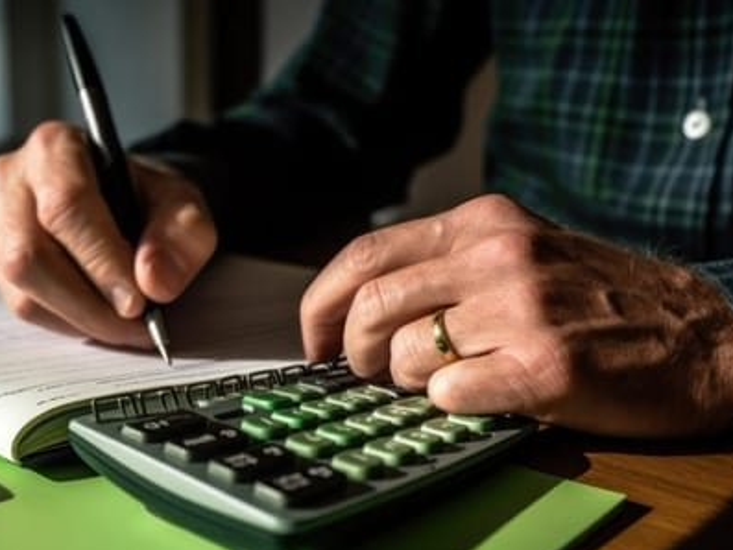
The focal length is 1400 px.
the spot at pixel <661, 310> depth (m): 0.466
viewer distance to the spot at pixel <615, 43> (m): 0.744
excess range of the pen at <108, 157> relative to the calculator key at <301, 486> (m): 0.189
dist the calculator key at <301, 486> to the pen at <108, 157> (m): 0.232
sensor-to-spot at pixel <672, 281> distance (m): 0.479
